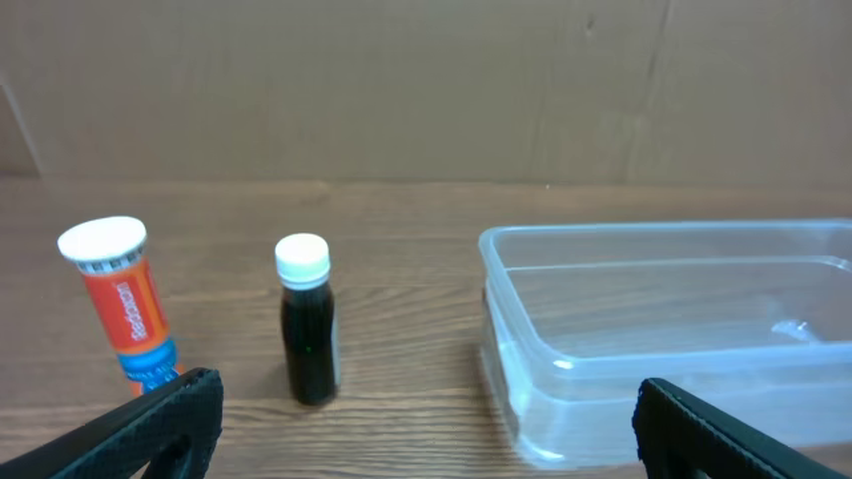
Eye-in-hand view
From the gripper's fingertips, what is the position of the dark bottle, in cm? Axes: x right, y up, z backward. (-6.9, -1.4, -15.9)
